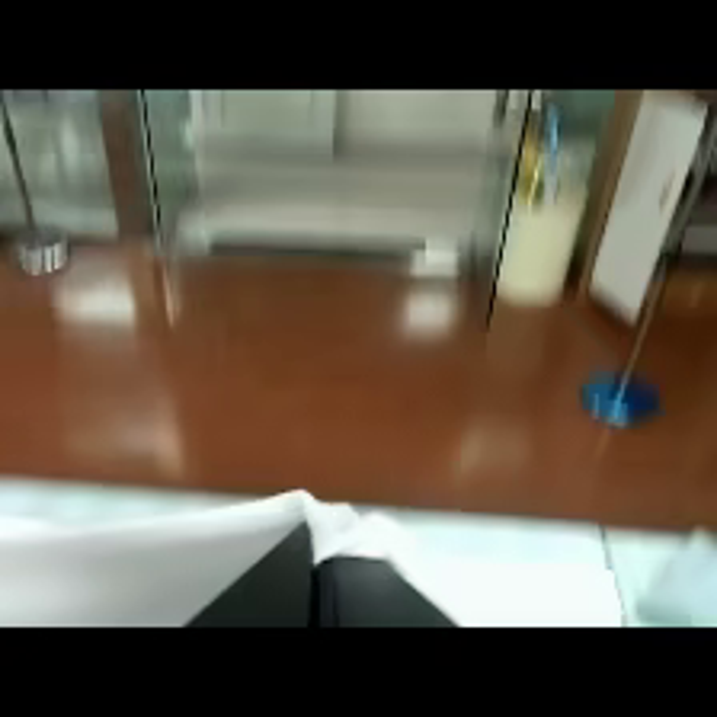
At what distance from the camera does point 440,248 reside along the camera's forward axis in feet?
4.38

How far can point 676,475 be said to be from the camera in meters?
0.91

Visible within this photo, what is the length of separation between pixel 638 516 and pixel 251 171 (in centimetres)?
84.7

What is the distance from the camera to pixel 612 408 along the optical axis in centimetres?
98.9

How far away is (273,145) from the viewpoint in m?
1.26

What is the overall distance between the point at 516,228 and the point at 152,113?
63.4 cm

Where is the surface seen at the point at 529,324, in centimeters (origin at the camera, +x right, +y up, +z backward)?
(35.3, 12.2, -118.7)

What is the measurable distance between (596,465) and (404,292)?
475mm

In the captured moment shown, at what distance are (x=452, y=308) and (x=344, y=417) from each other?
348 mm

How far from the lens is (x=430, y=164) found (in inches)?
48.91

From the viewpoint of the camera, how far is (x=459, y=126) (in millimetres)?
1190

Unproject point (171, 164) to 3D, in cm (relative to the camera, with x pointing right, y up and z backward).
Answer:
(-24.7, 41.5, -129.4)

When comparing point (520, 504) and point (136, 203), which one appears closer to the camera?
point (520, 504)

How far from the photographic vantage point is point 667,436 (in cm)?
96.5

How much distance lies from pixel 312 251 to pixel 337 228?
0.07 m

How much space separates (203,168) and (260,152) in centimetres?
10.9

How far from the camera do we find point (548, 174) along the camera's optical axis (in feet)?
3.58

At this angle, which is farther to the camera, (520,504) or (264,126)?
(264,126)

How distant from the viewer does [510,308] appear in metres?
1.23

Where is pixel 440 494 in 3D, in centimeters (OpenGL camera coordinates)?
(15.4, -11.3, -88.2)

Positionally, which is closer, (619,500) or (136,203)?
(619,500)
